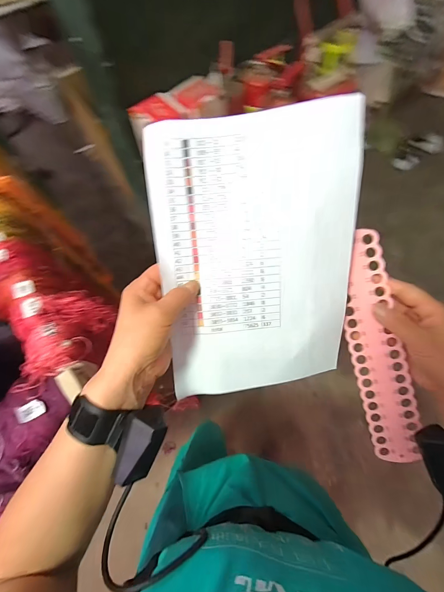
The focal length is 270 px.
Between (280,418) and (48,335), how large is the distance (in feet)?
3.957

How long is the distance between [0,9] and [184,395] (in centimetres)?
263.9

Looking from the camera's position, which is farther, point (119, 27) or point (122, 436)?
point (119, 27)

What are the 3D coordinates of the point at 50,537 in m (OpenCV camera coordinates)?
(-0.148, 0.208, 0.227)

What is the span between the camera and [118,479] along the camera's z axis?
0.240 m

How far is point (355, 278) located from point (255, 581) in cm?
30.3

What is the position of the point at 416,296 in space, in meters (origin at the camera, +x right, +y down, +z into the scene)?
(0.220, 0.001, 0.314)

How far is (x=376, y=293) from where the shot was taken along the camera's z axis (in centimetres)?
33.5

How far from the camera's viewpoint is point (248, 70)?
110.8 centimetres

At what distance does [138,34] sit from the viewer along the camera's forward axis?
2.810ft

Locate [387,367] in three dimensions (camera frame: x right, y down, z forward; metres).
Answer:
(0.204, 0.088, 0.338)

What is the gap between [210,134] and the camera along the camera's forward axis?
27.6 cm

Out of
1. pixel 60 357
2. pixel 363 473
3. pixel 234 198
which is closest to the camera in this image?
pixel 234 198

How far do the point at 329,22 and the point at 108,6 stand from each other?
0.968 metres

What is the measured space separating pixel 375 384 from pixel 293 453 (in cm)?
115.2

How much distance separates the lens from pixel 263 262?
29.2 centimetres

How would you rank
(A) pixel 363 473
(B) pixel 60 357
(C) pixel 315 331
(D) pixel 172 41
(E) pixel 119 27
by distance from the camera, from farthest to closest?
1. (A) pixel 363 473
2. (D) pixel 172 41
3. (E) pixel 119 27
4. (B) pixel 60 357
5. (C) pixel 315 331

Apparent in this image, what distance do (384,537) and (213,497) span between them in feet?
4.075

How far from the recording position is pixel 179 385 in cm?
31.3

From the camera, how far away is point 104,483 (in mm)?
258

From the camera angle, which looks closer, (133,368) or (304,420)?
(133,368)

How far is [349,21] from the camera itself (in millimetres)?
1131

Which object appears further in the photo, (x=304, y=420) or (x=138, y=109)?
(x=304, y=420)
